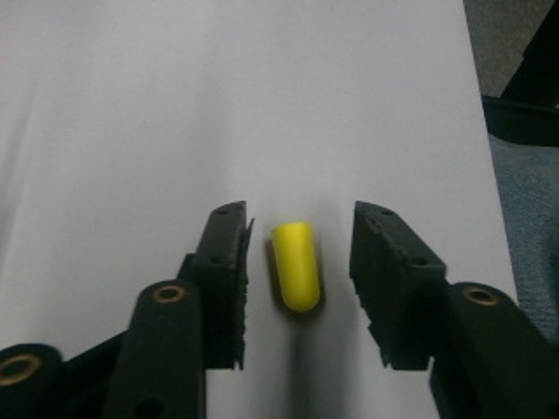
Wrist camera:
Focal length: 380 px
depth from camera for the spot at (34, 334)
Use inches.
approx. 4.2 inches
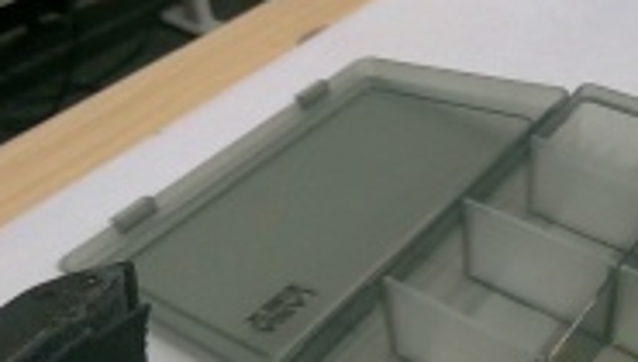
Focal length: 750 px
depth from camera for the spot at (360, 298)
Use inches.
approx. 10.0 inches
